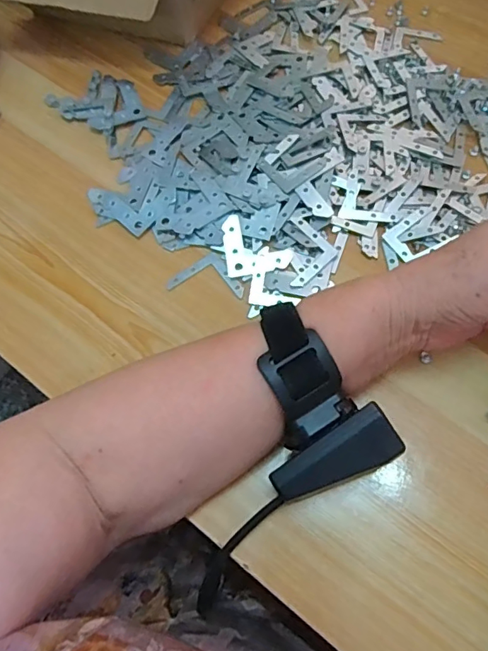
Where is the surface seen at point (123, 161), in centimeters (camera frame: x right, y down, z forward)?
(-9.6, -13.2, 39.8)

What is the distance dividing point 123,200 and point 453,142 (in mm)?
265

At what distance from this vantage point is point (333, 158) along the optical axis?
369 millimetres

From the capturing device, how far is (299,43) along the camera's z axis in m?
0.436

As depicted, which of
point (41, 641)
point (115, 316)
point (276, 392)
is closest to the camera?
point (41, 641)

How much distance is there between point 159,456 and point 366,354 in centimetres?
11.8

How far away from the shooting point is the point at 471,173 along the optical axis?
0.365m

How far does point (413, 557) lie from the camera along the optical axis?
276mm

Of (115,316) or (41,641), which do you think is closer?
(41,641)

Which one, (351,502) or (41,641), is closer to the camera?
(41,641)

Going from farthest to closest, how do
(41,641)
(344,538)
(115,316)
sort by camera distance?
1. (115,316)
2. (344,538)
3. (41,641)

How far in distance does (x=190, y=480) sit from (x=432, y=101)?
347 mm

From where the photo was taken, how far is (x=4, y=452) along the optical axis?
0.772 feet

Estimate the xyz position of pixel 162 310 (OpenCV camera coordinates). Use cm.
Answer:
(-5.5, -1.1, 34.7)

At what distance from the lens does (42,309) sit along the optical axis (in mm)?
361

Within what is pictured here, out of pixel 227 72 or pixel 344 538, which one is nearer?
pixel 344 538

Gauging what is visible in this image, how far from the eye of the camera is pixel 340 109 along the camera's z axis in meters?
0.394

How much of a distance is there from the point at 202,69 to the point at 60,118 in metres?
0.132

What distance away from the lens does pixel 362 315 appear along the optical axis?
0.840 ft

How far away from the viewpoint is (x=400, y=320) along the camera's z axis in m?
0.259

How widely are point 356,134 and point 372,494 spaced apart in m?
0.266

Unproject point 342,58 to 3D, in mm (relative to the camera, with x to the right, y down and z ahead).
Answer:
(88, -240, 425)

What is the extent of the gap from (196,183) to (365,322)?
18.9 cm
